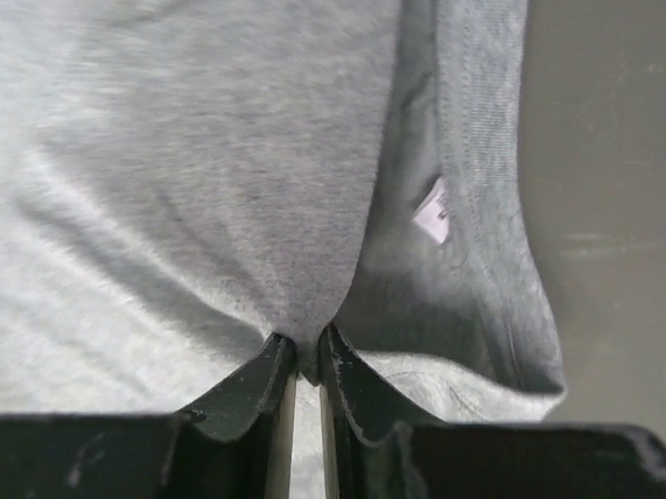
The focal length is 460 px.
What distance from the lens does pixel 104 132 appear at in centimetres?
18.6

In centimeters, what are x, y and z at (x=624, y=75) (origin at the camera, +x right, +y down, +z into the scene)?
(8.6, -5.1, 13.7)

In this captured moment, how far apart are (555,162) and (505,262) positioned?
0.129 ft

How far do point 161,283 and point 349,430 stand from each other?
0.595ft

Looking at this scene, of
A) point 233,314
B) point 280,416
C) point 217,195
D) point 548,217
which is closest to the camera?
point 280,416

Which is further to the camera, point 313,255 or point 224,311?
point 224,311

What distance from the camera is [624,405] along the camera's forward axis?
19.8 centimetres

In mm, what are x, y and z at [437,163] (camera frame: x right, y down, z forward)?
(36, -30, 161)

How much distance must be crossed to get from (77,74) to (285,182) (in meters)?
0.091

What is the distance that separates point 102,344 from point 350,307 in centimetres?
16.1

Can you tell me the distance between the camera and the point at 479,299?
0.604 feet

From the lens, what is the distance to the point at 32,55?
17.6 centimetres

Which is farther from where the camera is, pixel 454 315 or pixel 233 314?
pixel 233 314

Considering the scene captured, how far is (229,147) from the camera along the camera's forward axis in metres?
0.179

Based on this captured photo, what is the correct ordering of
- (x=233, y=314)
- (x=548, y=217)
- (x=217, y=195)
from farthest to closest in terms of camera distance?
1. (x=233, y=314)
2. (x=217, y=195)
3. (x=548, y=217)

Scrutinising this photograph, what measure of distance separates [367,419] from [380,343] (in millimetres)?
131

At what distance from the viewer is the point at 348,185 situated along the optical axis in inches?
6.83

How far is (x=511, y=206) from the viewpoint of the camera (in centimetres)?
16.1

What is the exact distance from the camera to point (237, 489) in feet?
0.166

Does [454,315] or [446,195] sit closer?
[446,195]

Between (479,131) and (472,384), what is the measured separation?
0.336ft

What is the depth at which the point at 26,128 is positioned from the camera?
7.67 inches

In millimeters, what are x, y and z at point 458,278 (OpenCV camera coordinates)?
(50, 11, 183)
